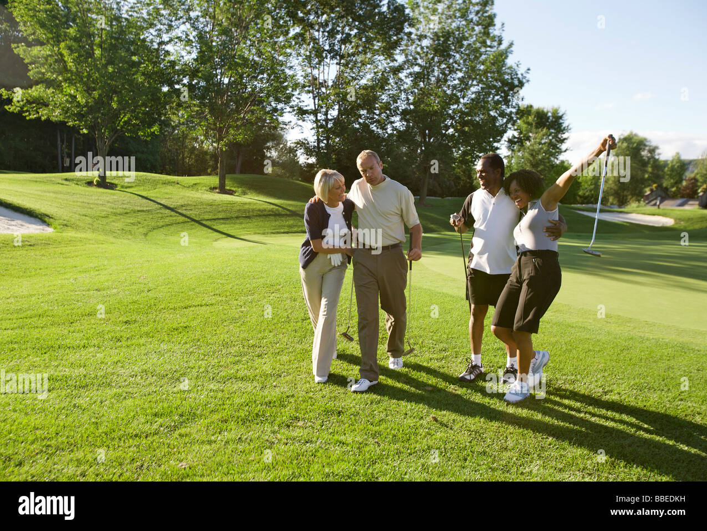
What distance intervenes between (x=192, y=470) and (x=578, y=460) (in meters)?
3.05

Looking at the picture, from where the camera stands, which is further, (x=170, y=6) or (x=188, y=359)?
(x=170, y=6)

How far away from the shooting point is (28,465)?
3.39 m

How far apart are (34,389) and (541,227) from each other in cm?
528

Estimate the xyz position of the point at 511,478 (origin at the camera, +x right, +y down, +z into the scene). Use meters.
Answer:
(1.19, 1.60, 3.46)

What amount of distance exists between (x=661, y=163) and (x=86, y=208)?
78.2 meters

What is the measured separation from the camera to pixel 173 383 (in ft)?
16.2

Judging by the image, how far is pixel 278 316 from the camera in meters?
7.44

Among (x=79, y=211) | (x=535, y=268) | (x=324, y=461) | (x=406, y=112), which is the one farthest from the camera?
(x=406, y=112)

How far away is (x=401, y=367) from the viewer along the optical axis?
223 inches

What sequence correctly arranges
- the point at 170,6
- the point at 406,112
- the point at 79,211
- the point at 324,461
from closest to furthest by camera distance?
the point at 324,461
the point at 79,211
the point at 170,6
the point at 406,112

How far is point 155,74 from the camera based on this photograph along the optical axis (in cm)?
3198

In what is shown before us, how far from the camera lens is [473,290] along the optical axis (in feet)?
17.5

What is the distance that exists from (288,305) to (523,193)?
4.55 metres

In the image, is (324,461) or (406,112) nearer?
(324,461)

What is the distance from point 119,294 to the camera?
26.6 feet

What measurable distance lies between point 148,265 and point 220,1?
3038cm

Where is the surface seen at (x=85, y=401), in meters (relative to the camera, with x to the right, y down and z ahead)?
(-2.60, 1.31, 4.44)

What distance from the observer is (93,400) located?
14.6 ft

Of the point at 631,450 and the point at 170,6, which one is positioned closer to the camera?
the point at 631,450

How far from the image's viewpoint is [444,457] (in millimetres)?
3715

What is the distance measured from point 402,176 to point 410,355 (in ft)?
138

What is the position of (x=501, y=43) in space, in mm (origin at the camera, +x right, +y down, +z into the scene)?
(14614, -21987, 45523)
